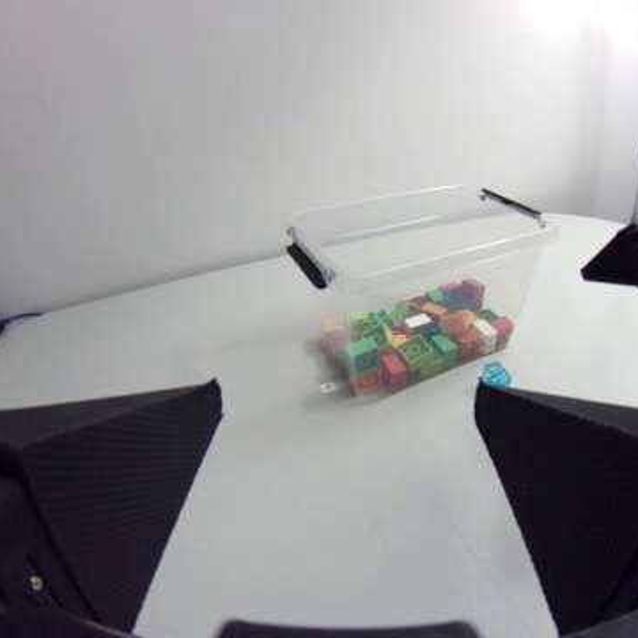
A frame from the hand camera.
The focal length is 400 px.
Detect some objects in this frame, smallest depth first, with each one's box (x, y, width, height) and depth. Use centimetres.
1. clear plastic box: [289, 186, 264, 209]; 37.3 cm
2. green block: [340, 338, 37, 38]; 40.6 cm
3. red block: [351, 369, 30, 26]; 43.1 cm
4. red block: [379, 351, 30, 41]; 43.4 cm
5. green block: [397, 335, 44, 42]; 43.6 cm
6. green block: [431, 335, 26, 34]; 44.8 cm
7. red block: [457, 328, 25, 34]; 46.8 cm
8. red block: [491, 317, 23, 32]; 48.5 cm

